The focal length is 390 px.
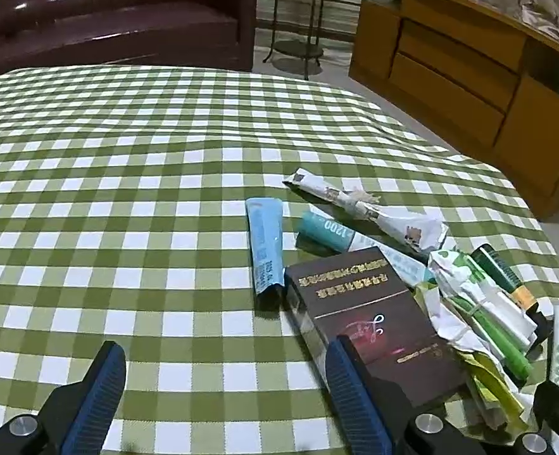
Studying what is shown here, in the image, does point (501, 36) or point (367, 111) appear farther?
point (501, 36)

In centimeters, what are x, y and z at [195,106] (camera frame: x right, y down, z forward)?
(-8.2, -12.5, 37.8)

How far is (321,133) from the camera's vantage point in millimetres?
353

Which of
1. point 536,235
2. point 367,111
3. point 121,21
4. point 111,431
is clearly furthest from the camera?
point 121,21

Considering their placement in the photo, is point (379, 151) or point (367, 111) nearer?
point (379, 151)

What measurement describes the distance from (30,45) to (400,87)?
67.47 inches

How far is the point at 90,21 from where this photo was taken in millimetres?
1485

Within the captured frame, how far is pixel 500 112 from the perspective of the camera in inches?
53.12

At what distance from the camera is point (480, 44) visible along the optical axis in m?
1.292

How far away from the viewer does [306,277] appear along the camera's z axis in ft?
0.584

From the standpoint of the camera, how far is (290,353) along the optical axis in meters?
0.171

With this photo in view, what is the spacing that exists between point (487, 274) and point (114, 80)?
1.432ft

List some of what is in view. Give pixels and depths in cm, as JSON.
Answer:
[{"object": "brown box", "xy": [371, 324], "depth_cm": 16.2}, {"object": "wooden sideboard", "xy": [484, 77], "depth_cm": 135.8}, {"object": "brown sofa", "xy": [68, 2], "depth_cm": 148.0}, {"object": "blue tube", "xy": [263, 245], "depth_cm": 20.1}]

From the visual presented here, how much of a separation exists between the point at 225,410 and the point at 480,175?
29.4 cm

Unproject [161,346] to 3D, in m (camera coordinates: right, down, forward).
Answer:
(-0.052, 0.053, 0.163)

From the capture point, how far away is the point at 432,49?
1539mm

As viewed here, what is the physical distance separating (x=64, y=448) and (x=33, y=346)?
0.113 m

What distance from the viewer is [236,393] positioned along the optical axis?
15.2 cm
